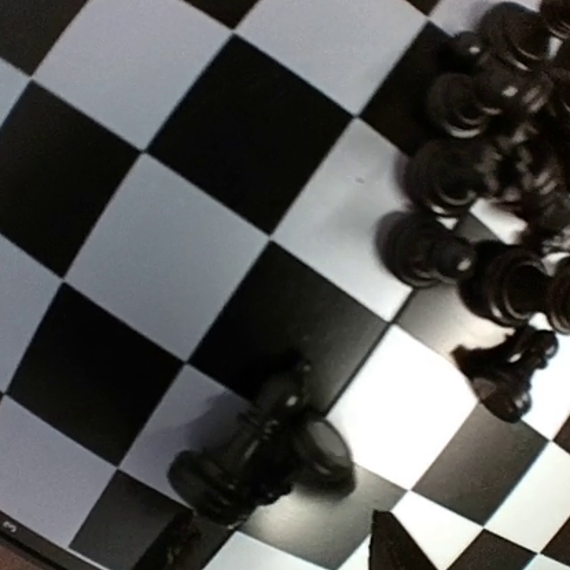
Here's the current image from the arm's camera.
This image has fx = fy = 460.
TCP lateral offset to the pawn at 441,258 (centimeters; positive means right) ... +3
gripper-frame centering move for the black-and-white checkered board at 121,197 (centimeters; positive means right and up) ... [-3, +7]
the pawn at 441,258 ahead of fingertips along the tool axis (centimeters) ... 1
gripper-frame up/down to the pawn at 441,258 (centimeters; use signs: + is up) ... +6
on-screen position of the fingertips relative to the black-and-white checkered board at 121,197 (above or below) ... below
